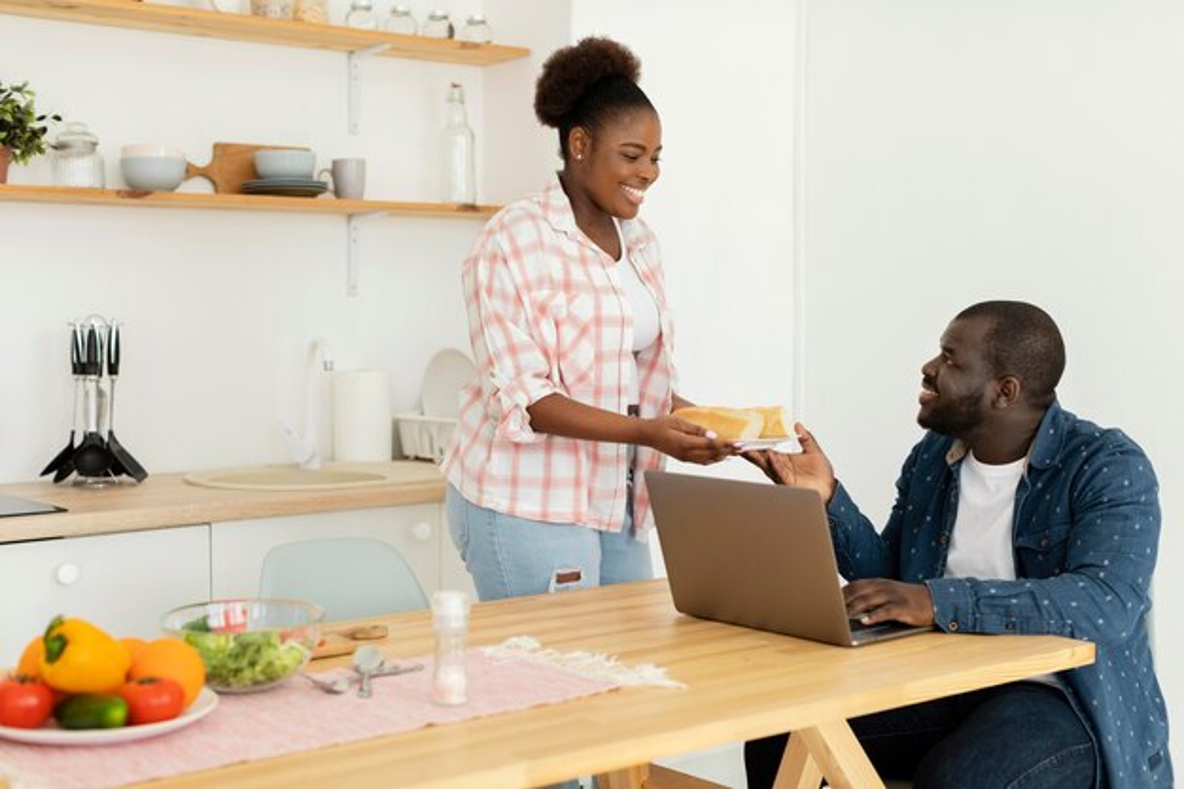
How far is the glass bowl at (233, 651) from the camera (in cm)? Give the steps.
Edge pixels: (163, 627), (320, 627)
True size ≈ 18.5 cm
Size in pixels = 320 − 163 = 157 px
Focal length ≈ 1650 px
Depth = focal length × true size / size in pixels = 1650 × 18.5 / 157 = 194.4 cm
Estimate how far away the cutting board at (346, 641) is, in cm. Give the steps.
Edge pixels: (313, 651), (389, 632)
True size ≈ 10.5 cm
Size in pixels = √((389 − 313)² + (651 − 632)²) = 78 px
Depth = focal length × true size / size in pixels = 1650 × 10.5 / 78 = 222.1 cm
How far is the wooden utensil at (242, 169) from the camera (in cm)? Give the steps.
Edge pixels: (186, 179), (308, 149)
True size ≈ 29.5 cm
Size in pixels = √((308 − 186)² + (179 − 149)²) = 126 px
Depth = focal length × true size / size in pixels = 1650 × 29.5 / 126 = 386.3 cm
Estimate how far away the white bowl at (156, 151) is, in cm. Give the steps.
Edge pixels: (121, 149), (182, 151)
True size ≈ 13.4 cm
Size in pixels = √((182 − 121)² + (151 − 149)²) = 61 px
Depth = focal length × true size / size in pixels = 1650 × 13.4 / 61 = 362.5 cm
